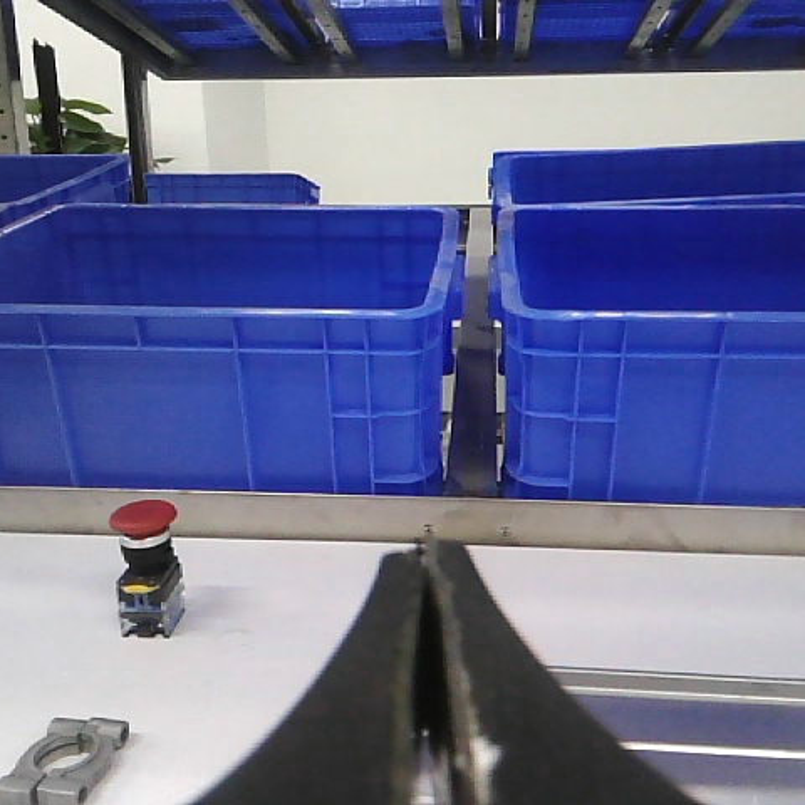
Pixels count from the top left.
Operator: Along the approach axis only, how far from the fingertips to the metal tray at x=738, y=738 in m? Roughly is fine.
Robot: It's 0.22 meters.
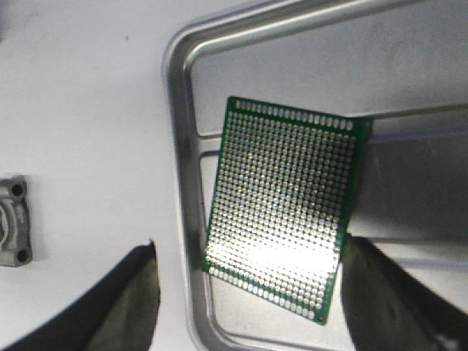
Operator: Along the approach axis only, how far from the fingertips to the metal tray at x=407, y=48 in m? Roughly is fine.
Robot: It's 0.05 meters.
